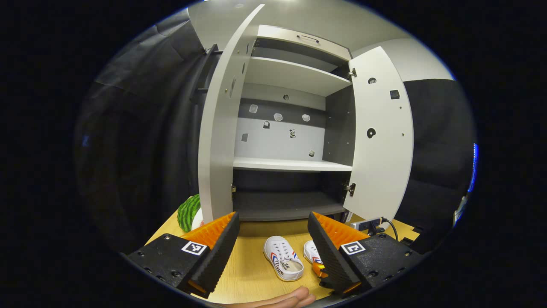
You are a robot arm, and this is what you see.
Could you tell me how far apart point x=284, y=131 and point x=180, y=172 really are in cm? Around 68.4 centimeters
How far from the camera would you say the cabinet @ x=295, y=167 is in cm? Around 40.8 centimeters
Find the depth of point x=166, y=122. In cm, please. Around 56.3 centimeters
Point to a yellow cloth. Yellow cloth not visible
